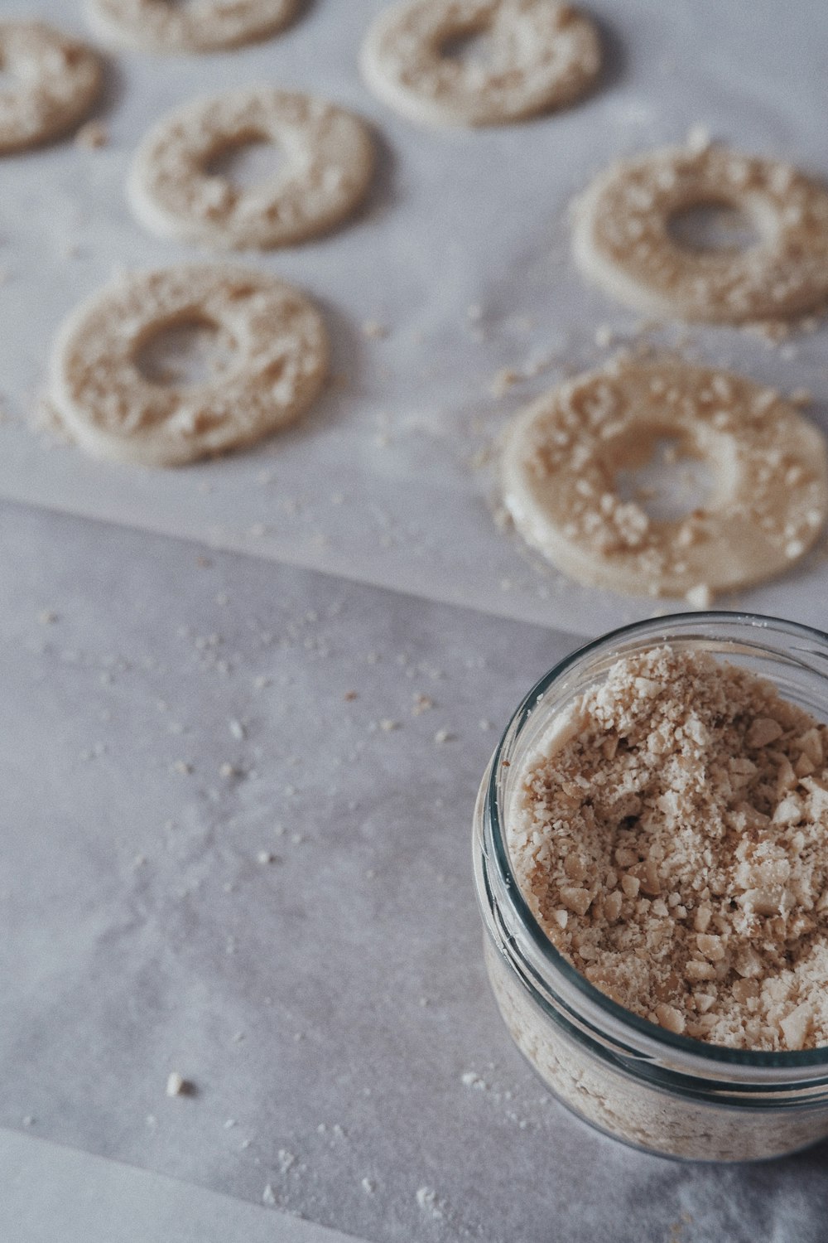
1. Judging by depth only, is the surface at (761, 777) nearer to the viewer than the surface at (776, 292)? Write 1 for yes and 0 for no.
1
2. Is the separation between the ring-shaped cookie dough at (188, 409) and the camera under 80 centimetres? Write 1 for yes and 0 for no.
1
3. how much further is the surface at (820, 519) than the surface at (647, 910) from the cam
Answer in a sentence.
I'd say 9 centimetres.
